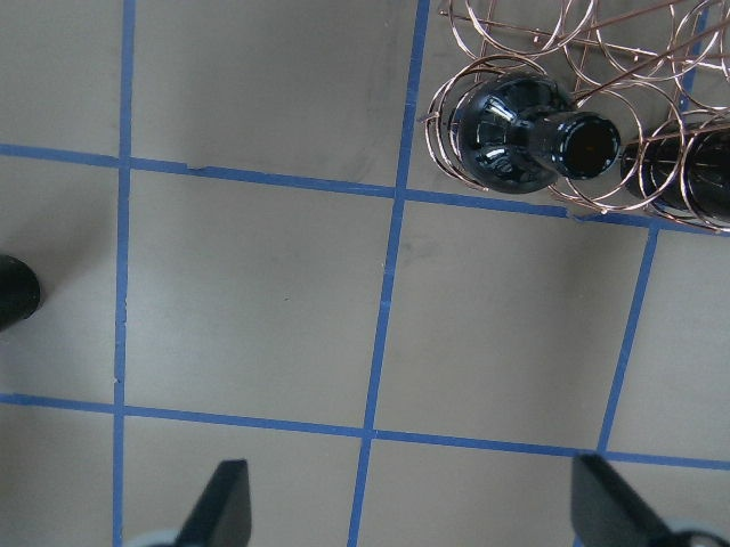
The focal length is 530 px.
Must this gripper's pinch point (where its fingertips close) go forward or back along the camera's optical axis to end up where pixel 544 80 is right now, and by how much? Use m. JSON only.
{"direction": "forward", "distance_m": 0.137}

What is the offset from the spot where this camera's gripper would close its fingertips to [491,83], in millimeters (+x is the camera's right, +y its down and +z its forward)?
(60, -167, 146)

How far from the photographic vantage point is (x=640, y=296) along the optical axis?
1.640 feet

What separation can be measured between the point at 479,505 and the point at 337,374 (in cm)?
20.6

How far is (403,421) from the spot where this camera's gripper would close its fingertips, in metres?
0.375

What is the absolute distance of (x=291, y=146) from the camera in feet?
1.521

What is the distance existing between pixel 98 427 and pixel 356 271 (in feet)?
0.980

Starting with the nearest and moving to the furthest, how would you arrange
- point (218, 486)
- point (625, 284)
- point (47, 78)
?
point (218, 486) < point (47, 78) < point (625, 284)

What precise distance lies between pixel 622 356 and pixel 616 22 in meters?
0.301

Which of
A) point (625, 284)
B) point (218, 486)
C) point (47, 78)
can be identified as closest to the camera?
point (218, 486)

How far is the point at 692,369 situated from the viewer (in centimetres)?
51.7

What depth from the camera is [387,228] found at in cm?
48.1

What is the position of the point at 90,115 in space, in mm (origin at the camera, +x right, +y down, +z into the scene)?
(-238, -136, 455)

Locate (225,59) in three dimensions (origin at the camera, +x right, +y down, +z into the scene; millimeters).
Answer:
(-120, -180, 447)

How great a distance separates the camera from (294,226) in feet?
1.572

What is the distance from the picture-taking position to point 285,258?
1.594ft

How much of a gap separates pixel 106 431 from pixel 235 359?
0.151m

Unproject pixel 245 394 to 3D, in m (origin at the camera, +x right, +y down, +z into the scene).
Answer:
(-0.118, 0.118, 0.516)

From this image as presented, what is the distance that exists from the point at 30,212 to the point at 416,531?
48.6 cm

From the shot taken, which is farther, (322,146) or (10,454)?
(10,454)

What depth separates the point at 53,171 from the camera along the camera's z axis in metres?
0.466

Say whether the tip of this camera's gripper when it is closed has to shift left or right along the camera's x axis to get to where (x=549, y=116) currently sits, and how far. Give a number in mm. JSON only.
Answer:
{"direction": "right", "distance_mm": 77}

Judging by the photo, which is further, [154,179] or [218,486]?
[154,179]

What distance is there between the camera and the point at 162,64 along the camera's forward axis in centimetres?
44.7

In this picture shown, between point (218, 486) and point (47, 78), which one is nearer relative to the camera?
point (218, 486)

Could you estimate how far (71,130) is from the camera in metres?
0.458

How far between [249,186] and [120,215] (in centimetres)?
12.0
